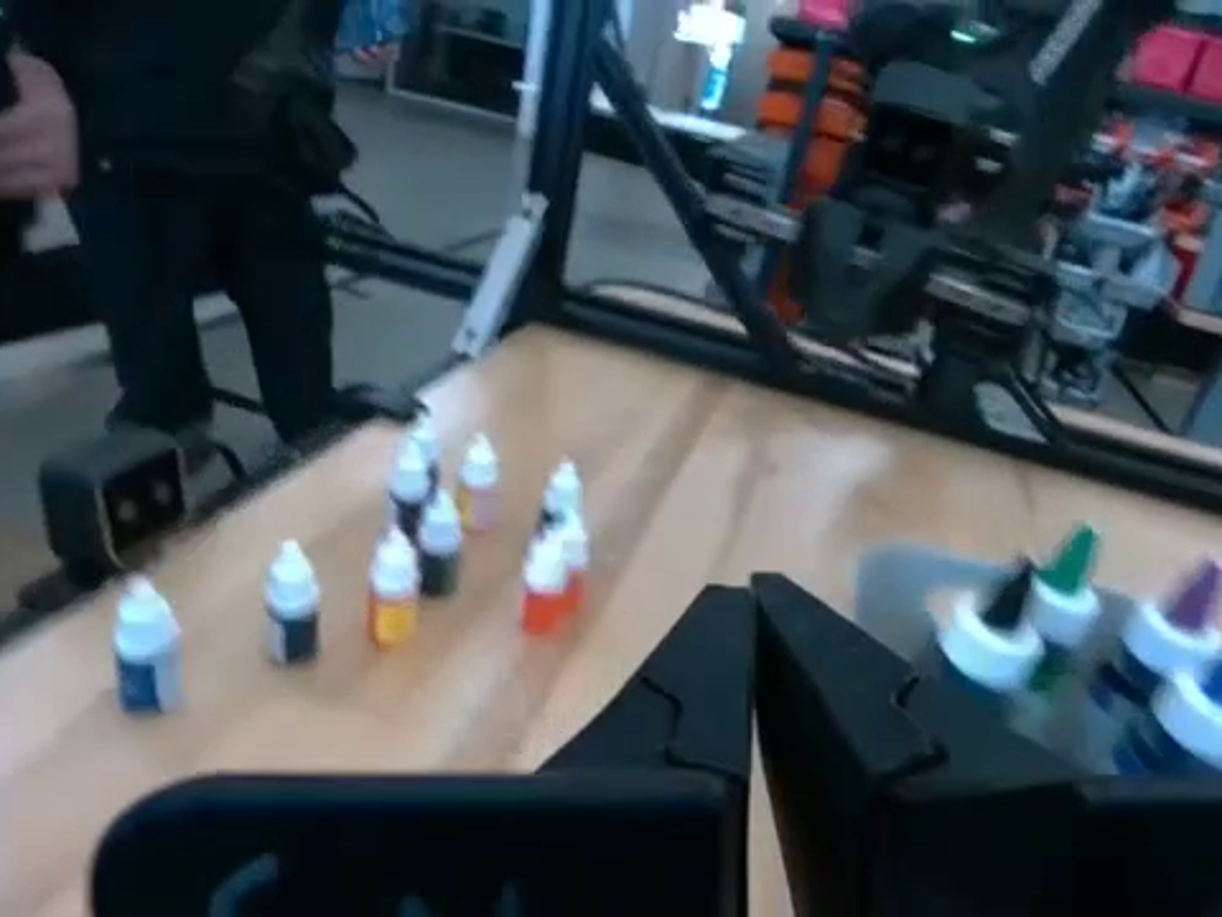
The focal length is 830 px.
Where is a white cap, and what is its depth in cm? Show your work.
Pixel: (989, 653)
Edges: (950, 624), (1034, 672)
Apparent size = √((1034 - 950)² + (672 - 624)²) = 97 px
Real size ≈ 2.8 cm
Depth = focal length · real size / apparent size = 830 · 2.8 / 97 = 24.0 cm
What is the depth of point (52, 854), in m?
0.23
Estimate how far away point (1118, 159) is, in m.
1.93
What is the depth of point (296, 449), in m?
0.45
